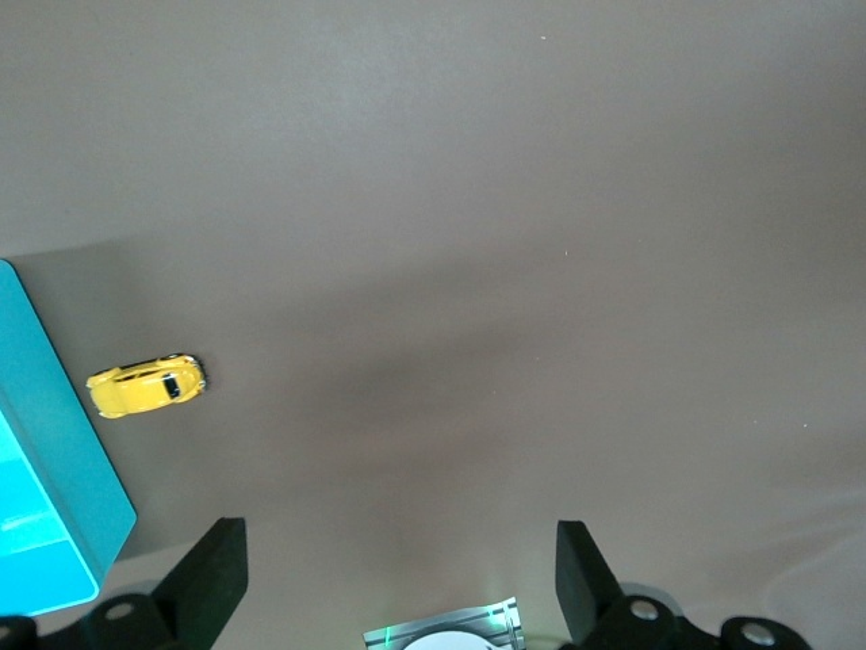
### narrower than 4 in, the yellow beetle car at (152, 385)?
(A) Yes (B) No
(A) Yes

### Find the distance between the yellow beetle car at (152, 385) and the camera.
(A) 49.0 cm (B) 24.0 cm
(A) 49.0 cm

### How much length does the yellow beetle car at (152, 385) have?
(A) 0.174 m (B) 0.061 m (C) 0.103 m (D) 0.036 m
(C) 0.103 m

